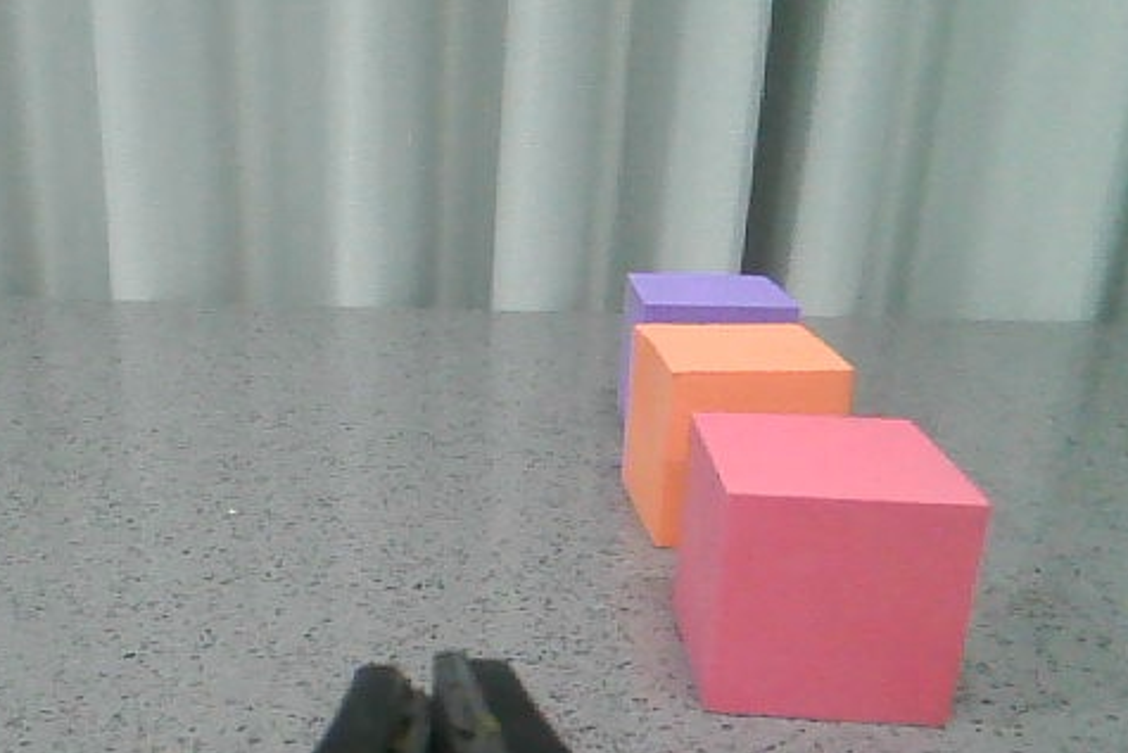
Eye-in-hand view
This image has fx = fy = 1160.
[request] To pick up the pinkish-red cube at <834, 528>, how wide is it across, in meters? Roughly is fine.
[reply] That'd be about 0.08 m.
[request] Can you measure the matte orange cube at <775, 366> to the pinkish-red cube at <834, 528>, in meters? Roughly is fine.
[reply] Best guess: 0.11 m.
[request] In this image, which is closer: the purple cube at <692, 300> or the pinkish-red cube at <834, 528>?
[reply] The pinkish-red cube, by the look of it.
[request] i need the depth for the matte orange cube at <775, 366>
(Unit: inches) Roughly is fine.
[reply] It's about 15 in away.
